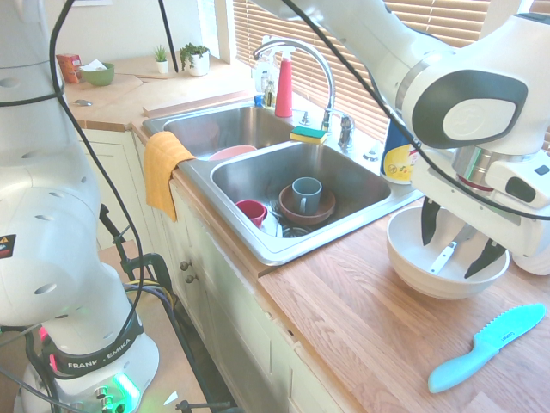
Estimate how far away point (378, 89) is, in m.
0.442
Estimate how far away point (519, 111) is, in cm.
33.2
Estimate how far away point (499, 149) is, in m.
0.378
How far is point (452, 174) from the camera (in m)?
0.470
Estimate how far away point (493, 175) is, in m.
0.393
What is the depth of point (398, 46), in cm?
40.5
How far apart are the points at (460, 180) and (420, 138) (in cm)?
12.8
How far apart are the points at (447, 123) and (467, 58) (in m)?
0.063
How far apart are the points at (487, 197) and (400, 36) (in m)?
0.230
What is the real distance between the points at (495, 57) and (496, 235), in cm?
22.7
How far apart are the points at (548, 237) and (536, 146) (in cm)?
10.6
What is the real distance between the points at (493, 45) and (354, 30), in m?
0.143
